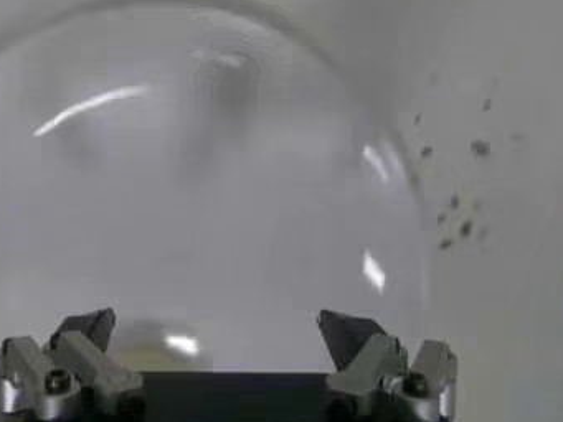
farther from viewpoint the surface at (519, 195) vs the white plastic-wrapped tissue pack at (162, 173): Not in view.
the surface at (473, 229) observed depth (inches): 15.8
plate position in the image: (156, 267)
